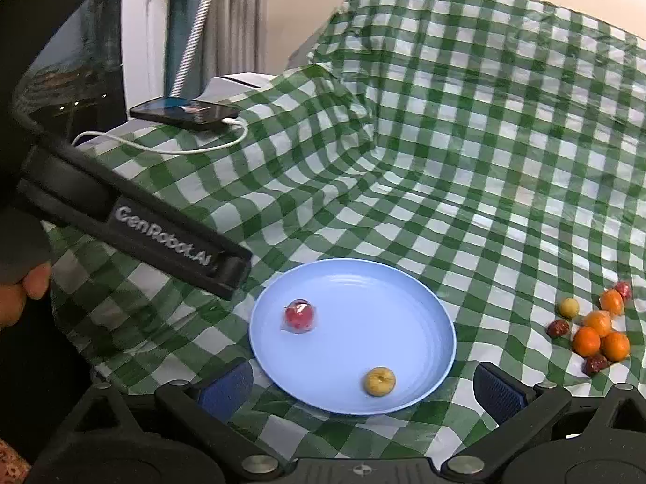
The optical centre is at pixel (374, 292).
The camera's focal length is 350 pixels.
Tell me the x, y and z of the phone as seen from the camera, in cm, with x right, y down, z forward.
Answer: -21.8, -21.1, 36.9
